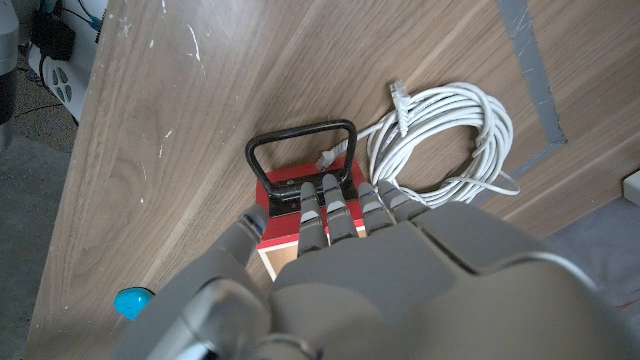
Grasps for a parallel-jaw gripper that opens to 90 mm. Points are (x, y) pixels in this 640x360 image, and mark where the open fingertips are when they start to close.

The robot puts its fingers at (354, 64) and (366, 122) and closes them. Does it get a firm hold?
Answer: No

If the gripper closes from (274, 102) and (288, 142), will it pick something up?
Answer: Yes

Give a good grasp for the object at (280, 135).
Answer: [[271, 90], [298, 149]]

